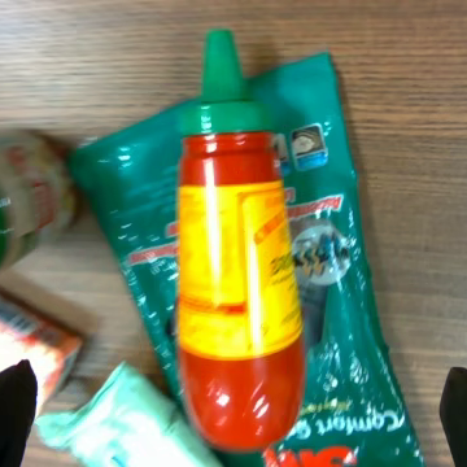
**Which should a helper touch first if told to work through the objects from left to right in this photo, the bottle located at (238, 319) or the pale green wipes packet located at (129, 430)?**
the pale green wipes packet

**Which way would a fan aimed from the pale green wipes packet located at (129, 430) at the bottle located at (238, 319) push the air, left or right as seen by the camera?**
right

